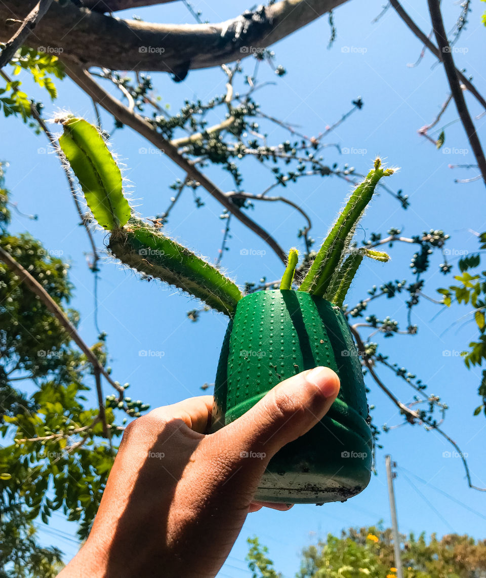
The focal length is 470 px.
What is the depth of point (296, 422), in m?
0.201
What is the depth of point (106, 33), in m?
0.316
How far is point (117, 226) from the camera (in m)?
0.222
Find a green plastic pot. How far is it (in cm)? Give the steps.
Location: (280, 357)
Edge pixels: (262, 291), (335, 501)
Apparent span = sqrt((335 - 262)^2 + (501 - 291)^2) = 222 px
Actual span ≈ 11.5 cm
Depth = focal length * actual span / apparent span = 470 * 11.5 / 222 = 24.3 cm
